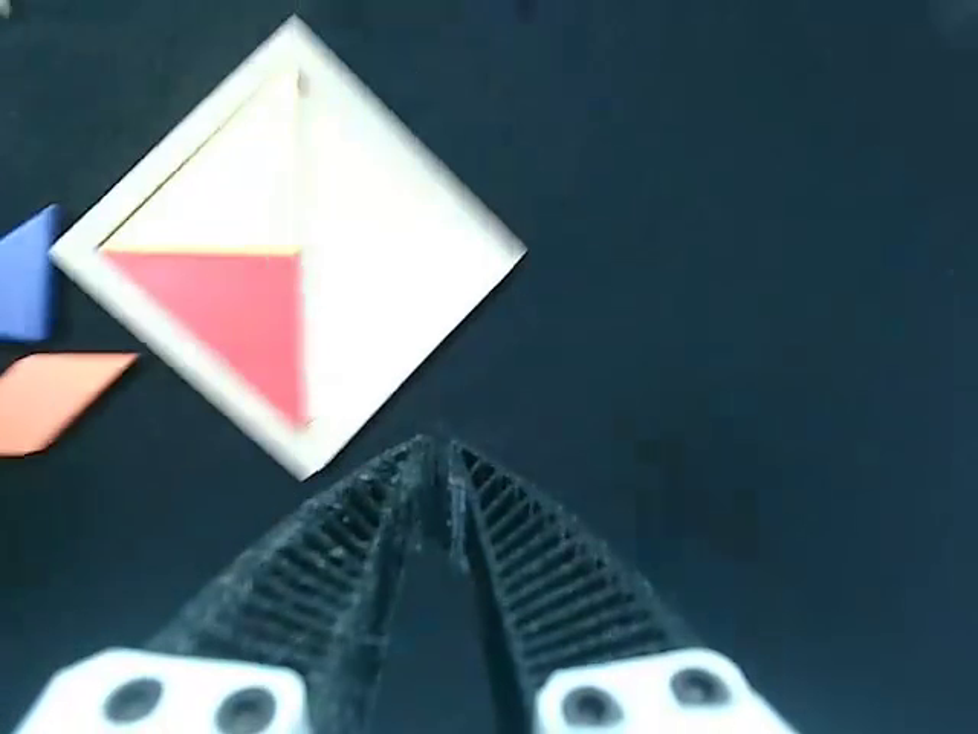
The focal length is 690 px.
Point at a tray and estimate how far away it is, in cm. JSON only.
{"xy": [460, 230], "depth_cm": 27.1}
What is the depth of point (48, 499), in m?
0.253
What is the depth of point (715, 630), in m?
0.316
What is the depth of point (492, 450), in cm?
28.5
